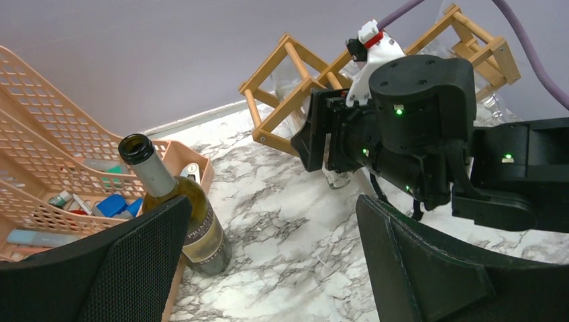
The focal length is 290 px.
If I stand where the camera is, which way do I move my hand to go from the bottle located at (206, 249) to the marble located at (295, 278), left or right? right
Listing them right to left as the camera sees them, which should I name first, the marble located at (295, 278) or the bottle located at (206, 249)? the marble
